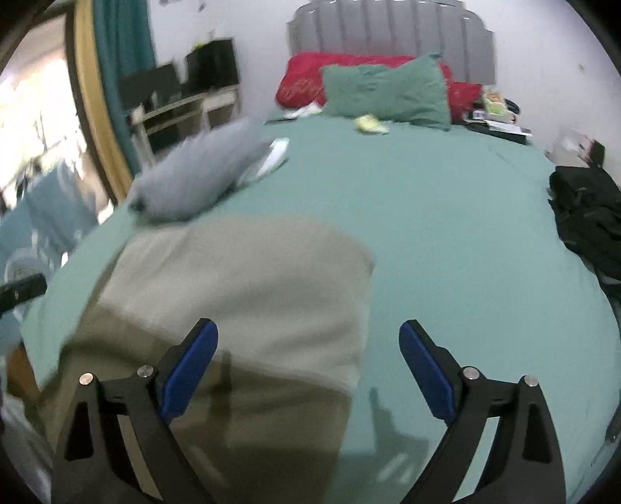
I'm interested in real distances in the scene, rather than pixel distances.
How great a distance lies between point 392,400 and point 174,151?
1.836 ft

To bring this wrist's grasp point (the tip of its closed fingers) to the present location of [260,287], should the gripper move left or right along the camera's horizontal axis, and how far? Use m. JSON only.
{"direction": "left", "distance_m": 0.032}

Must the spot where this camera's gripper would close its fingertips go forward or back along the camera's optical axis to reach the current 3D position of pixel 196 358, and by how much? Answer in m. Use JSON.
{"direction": "back", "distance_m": 0.045}

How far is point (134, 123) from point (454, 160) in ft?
5.47

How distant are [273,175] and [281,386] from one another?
0.47 metres

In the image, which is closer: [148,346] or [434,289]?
[148,346]

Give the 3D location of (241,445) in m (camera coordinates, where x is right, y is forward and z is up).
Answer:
(-0.038, 0.101, -0.107)

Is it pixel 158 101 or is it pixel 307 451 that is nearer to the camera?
pixel 307 451

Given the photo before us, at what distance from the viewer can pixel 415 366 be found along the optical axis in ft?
0.29

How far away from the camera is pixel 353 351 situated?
14.3 centimetres

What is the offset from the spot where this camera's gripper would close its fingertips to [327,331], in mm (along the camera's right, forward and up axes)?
(11, 15, -10)

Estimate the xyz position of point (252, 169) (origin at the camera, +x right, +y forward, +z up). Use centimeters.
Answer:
(-12.2, 48.4, 19.1)

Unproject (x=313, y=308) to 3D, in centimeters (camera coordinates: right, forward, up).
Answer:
(0.4, 15.0, -3.3)

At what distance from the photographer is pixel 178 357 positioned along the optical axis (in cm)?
7.5

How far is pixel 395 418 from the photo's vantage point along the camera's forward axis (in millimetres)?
148

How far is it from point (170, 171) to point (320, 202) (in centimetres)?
29.3

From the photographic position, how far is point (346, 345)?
14.3cm

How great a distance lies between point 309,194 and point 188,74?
194.8cm

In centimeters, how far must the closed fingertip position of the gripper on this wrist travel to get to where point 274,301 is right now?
3.2

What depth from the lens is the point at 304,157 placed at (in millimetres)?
581

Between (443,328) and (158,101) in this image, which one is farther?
(158,101)

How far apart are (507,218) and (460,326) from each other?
0.887ft

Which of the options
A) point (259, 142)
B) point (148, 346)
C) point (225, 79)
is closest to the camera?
point (148, 346)

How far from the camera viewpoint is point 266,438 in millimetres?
104

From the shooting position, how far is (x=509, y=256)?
0.25 meters

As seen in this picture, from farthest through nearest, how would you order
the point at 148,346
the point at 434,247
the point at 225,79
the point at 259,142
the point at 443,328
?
the point at 225,79 > the point at 259,142 > the point at 434,247 > the point at 443,328 > the point at 148,346

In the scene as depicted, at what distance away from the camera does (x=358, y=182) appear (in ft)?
1.45
